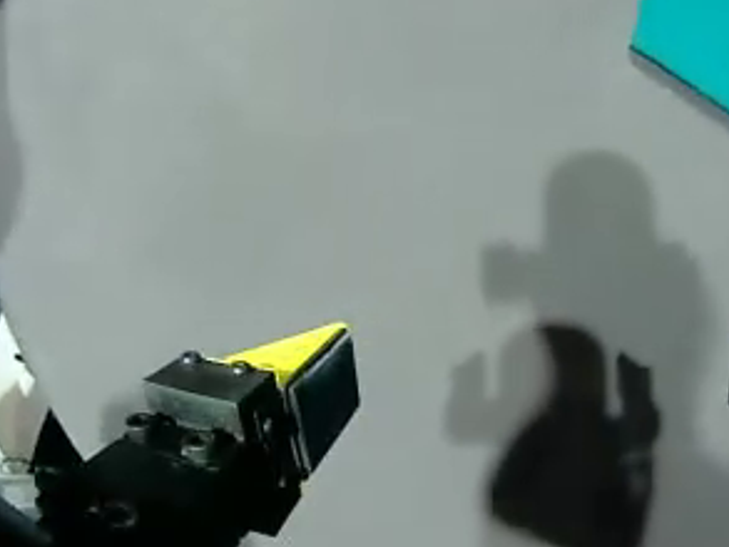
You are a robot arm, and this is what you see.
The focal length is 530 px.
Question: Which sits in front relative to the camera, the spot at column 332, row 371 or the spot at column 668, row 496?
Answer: The spot at column 332, row 371.

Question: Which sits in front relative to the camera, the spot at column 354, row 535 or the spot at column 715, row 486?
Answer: The spot at column 715, row 486.

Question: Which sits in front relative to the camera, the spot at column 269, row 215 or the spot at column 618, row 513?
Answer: The spot at column 618, row 513.

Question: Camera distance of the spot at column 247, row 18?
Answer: About 0.432 m.

